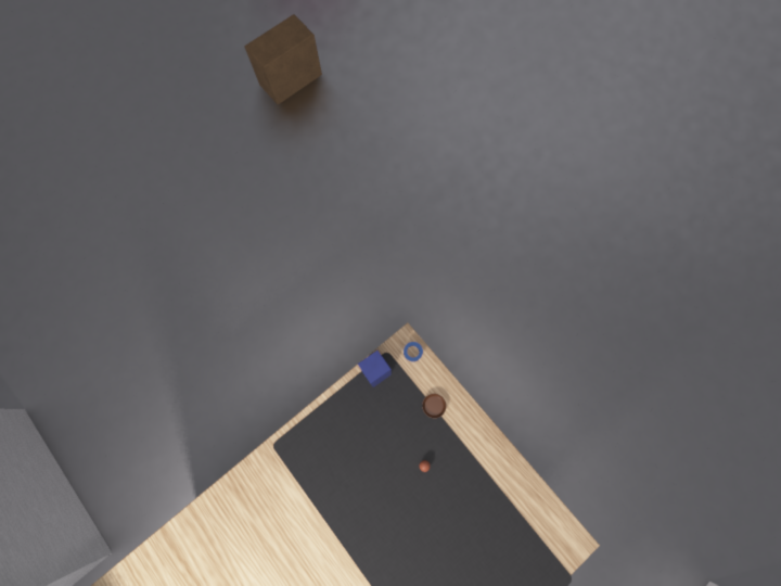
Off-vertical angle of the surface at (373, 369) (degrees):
90 degrees
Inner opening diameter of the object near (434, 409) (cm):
5.9 centimetres
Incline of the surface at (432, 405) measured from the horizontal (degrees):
1 degree
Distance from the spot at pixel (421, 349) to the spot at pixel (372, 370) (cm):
19.8 centimetres
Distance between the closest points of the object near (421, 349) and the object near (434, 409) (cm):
9.1 centimetres
